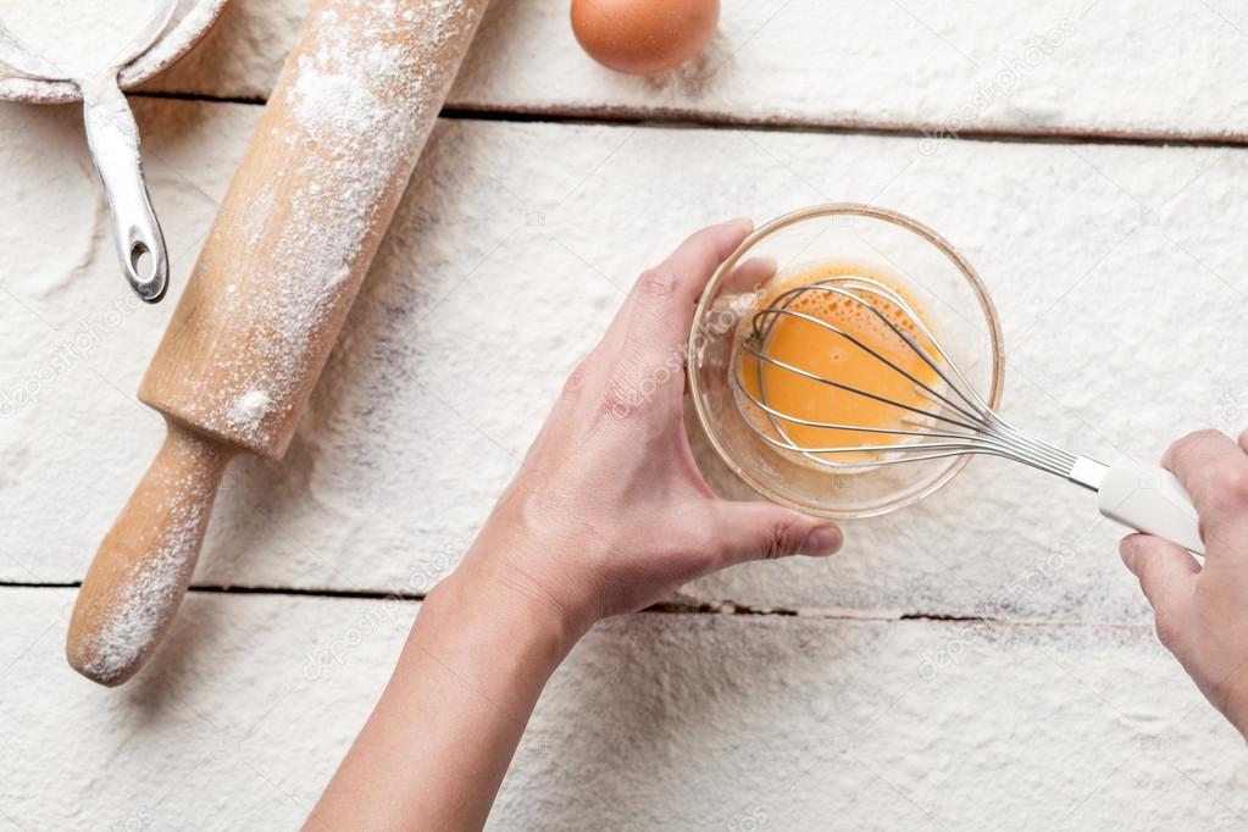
Query: What's the overall length of the rolling pin handle at pixel <145, 560>?
Result: Around 10.2 centimeters.
Query: How far from the camera would you say the glass bowl is?
Result: Around 58.5 centimeters.
Query: What gripper opening do I need for the rolling pin handle at pixel <145, 560>?
Result: Around 3.6 centimeters.
Query: Does a 5 centimeters opening suffice to grasp the glass bowl across its width? Yes or no?
Result: No.
